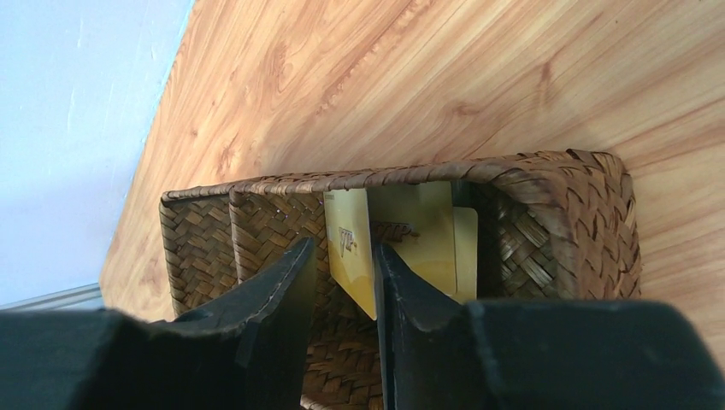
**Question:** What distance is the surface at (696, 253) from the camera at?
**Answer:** 12.1 cm

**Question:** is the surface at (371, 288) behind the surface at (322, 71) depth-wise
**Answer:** no

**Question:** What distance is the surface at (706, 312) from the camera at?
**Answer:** 12.1 cm

